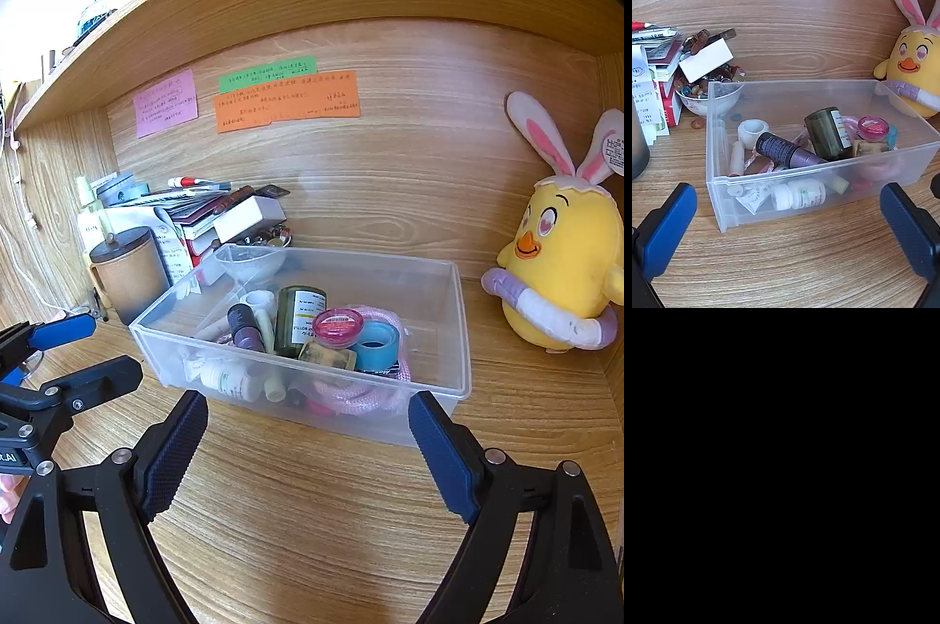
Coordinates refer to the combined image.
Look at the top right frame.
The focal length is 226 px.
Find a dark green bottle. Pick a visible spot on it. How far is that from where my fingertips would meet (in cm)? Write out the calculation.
Where the fingertips would meet: at (788, 180), depth ≈ 13.1 cm
Dark green bottle: at (828, 134), depth ≈ 23.3 cm
Forward = object depth - fingertip depth = 23.3 - 13.1 = 10.2 cm
Right of the fingertips ≈ 4.1 cm
Down from the fingertips ≈ -2.2 cm
Total distance = sqrt(forward^2 + right^2 + down^2) = sqrt(10.2^2 + 4.1^2 + (-2.2)^2) = 11.2 cm
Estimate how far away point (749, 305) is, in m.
0.14
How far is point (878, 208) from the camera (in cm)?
22.9
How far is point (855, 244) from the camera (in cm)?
19.1
